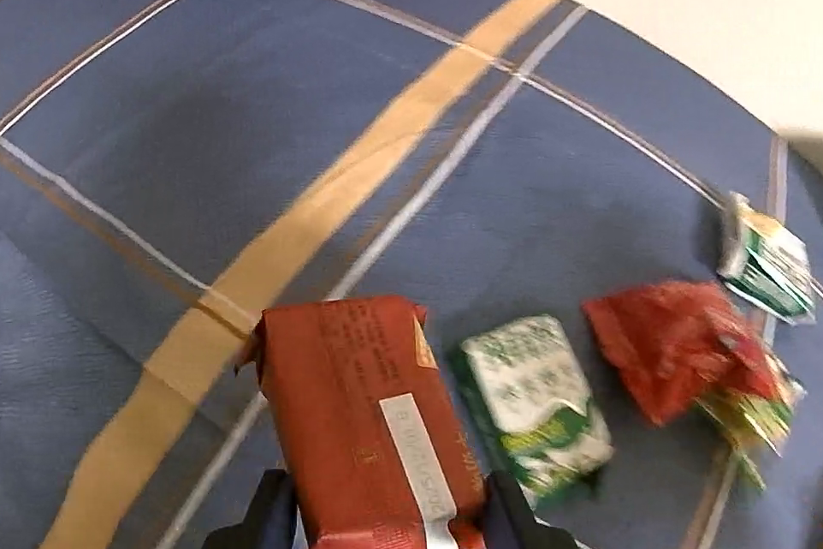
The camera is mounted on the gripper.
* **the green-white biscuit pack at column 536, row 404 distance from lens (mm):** 183
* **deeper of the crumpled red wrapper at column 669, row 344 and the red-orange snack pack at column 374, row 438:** crumpled red wrapper
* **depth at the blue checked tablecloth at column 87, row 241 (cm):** 21.0
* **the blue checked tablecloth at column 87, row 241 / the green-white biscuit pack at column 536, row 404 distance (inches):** 8.0
